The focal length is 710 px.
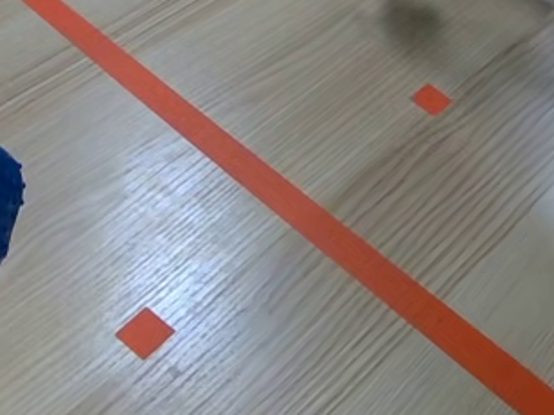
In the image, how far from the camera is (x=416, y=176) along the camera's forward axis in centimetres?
38.9

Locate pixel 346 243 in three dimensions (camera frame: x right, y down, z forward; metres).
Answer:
(0.034, 0.018, 0.362)

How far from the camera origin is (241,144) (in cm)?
39.9

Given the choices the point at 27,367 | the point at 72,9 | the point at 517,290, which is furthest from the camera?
the point at 72,9

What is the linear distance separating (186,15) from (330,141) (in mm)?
144

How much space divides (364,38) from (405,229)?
0.149 m

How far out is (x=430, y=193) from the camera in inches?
15.04

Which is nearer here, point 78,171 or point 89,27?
point 78,171

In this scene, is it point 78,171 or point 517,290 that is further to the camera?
point 78,171

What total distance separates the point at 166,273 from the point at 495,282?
0.525 ft

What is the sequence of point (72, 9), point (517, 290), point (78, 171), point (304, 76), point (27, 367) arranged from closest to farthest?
point (27, 367), point (517, 290), point (78, 171), point (304, 76), point (72, 9)

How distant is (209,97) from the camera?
0.421 metres

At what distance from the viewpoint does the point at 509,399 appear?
12.51 inches

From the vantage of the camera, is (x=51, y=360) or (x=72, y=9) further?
(x=72, y=9)

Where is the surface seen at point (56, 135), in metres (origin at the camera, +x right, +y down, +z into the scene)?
(-0.127, -0.042, 0.401)

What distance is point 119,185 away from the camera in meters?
0.381

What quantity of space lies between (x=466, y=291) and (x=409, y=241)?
0.037 meters

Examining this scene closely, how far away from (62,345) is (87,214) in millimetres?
73

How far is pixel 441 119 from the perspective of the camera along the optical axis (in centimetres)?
41.4

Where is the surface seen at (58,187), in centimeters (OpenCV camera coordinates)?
(-11.9, -1.1, 37.9)

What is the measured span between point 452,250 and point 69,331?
0.190m

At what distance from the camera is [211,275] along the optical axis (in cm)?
35.0

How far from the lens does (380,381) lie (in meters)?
0.321
